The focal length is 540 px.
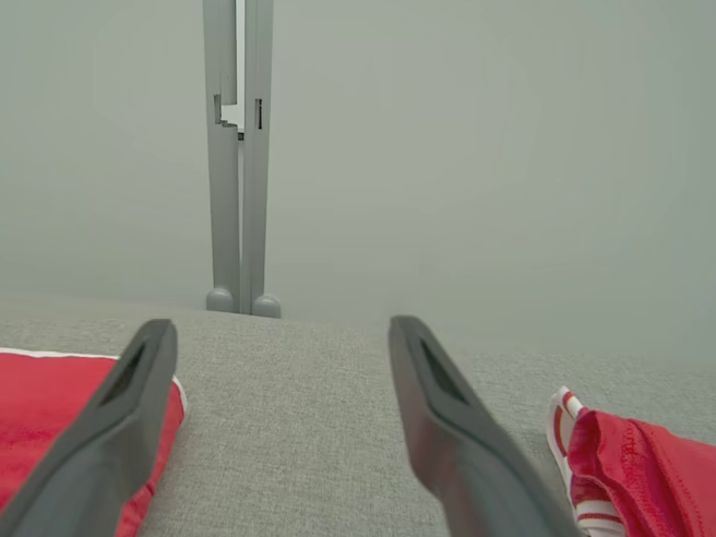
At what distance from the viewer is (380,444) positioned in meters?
0.305

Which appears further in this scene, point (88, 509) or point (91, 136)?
point (91, 136)

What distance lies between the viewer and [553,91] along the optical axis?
635 millimetres

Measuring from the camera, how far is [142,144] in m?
0.673

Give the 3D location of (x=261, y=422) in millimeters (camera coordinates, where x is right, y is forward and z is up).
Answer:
(-56, 307, -91)

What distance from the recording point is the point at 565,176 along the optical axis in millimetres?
671

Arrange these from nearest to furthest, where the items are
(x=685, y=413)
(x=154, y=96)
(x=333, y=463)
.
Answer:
(x=333, y=463)
(x=685, y=413)
(x=154, y=96)

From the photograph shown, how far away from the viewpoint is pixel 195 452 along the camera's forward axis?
0.277 meters

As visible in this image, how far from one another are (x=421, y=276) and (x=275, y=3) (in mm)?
375

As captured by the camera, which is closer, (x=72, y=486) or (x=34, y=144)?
(x=72, y=486)

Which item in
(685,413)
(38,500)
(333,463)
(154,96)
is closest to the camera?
(38,500)

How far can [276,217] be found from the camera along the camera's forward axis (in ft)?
2.301

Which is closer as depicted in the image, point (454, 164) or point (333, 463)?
point (333, 463)

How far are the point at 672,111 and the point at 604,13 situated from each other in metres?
0.132

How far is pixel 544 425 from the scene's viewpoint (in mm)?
343

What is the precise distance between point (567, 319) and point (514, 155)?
0.752ft

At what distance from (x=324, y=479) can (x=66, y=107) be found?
2.019 ft

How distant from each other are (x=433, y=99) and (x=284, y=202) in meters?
0.214

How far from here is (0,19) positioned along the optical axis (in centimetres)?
61.0

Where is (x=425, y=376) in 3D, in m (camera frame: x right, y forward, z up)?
(0.011, 0.093, -0.018)

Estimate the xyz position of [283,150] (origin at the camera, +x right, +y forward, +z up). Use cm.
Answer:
(-9.3, 66.7, 14.7)

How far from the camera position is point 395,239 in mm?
708

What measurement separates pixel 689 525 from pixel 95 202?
713 mm
